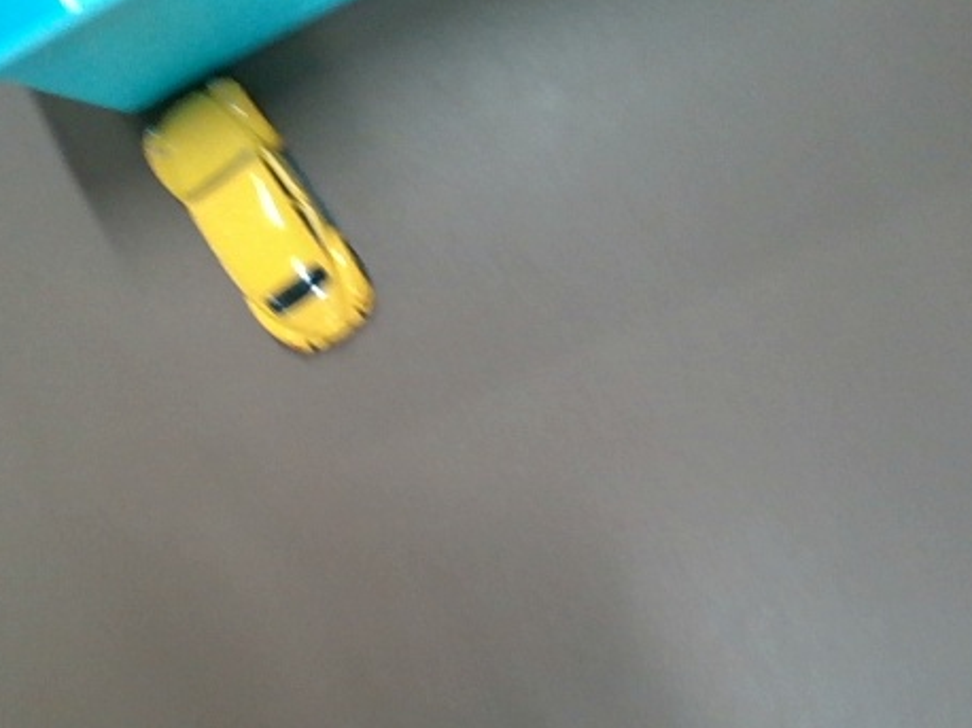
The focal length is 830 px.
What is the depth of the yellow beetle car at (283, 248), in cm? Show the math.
Actual span: about 10.9 cm
Edges: (179, 100), (345, 336)
Apparent span = sqrt((345 - 179)^2 + (336 - 100)^2) = 289 px
Depth = focal length * actual span / apparent span = 830 * 10.9 / 289 = 31.3 cm
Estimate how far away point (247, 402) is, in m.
0.355
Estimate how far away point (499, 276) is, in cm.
33.8
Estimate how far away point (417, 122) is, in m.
0.327
